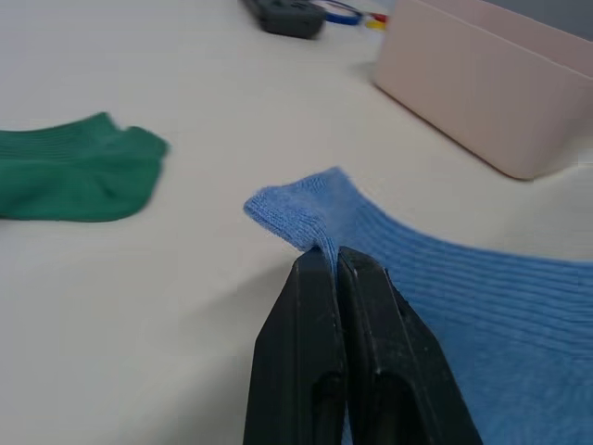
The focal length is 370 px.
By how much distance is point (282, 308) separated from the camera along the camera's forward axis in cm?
6.9

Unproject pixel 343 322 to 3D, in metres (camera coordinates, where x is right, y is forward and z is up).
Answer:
(0.009, 0.072, -0.020)

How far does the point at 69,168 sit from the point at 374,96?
31.4cm

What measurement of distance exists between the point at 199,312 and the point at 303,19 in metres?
0.423

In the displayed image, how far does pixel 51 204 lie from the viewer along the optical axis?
183mm

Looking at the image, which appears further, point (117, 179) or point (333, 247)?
point (117, 179)

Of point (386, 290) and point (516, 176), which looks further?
point (516, 176)

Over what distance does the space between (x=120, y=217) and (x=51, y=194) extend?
36 mm

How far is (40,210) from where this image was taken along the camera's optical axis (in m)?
0.180

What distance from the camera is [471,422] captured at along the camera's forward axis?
0.177 feet

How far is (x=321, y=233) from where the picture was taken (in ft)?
0.296

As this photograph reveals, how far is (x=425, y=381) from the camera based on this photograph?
57 millimetres

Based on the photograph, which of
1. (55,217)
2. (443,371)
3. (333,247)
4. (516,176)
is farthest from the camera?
(516,176)

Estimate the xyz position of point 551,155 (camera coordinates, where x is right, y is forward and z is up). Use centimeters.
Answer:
(22.5, 31.7, 5.9)

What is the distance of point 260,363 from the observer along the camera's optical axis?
61 millimetres

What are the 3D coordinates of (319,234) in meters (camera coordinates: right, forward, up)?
(0.006, 0.090, -0.003)

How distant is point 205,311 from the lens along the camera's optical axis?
16.4 cm

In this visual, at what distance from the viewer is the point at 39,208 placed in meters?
0.180

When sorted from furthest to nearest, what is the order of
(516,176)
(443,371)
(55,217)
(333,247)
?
(516,176) > (55,217) > (333,247) > (443,371)

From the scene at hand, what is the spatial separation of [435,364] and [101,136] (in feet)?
0.787

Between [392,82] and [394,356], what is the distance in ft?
1.271

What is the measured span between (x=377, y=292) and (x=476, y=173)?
1.000 feet

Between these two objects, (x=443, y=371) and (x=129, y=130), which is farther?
(x=129, y=130)
